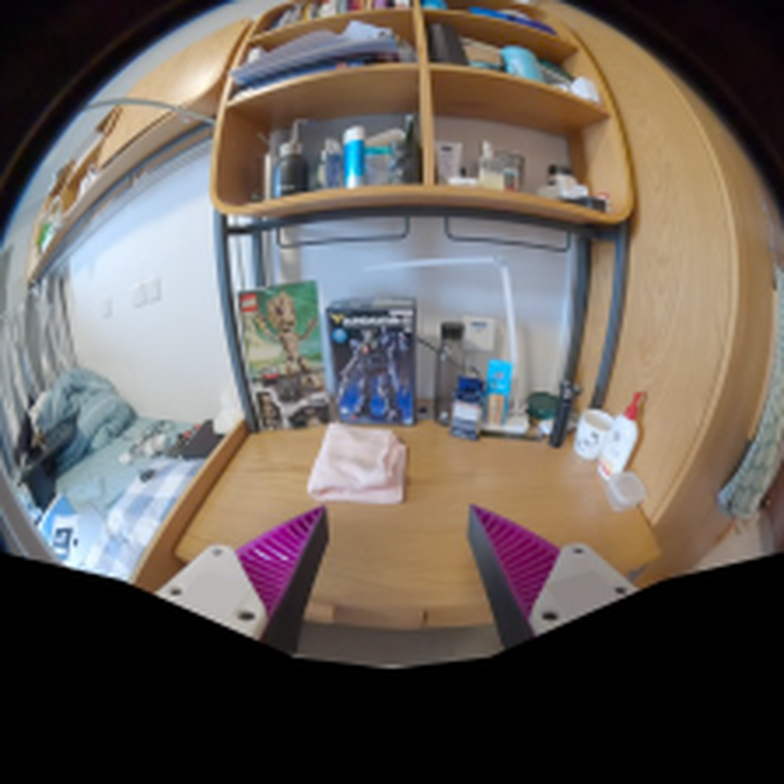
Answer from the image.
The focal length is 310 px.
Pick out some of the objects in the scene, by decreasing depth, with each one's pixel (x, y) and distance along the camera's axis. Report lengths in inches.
- white desk lamp: [516, 421]; 29.1 in
- clear plastic container: [449, 362]; 27.8 in
- blue robot model box: [372, 341]; 26.4 in
- white cup: [593, 425]; 23.1 in
- pink folded towel: [365, 467]; 22.3 in
- white bottle with red cap: [617, 446]; 19.9 in
- clear plastic container: [624, 491]; 17.8 in
- black cylindrical bottle: [292, 169]; 17.7 in

